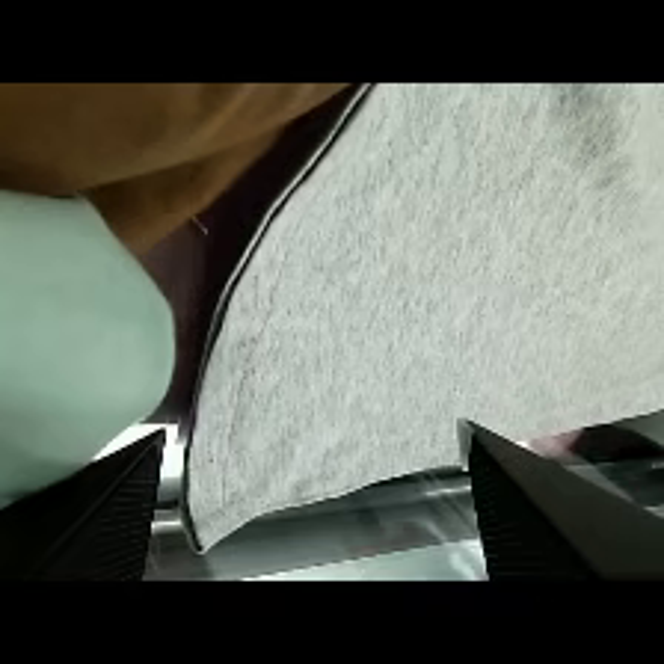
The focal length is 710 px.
Where along the depth axis is pixel (629, 214), counting from the camera? Use a full sentence.
Relative to the camera, pixel (629, 214) sits at a depth of 27.2 centimeters.
If you stretched a string from pixel (372, 188) straight to pixel (629, 214), how long would it be? Use a full sentence.
The segment joining pixel (372, 188) and pixel (629, 214) has a length of 12.1 centimeters.
please estimate depth for pixel (253, 357)
Use a full sentence.
The distance between the lens and pixel (253, 357) is 22.5 centimeters.
In terms of distance from the camera, does pixel (140, 226) exceed pixel (283, 241)?
no
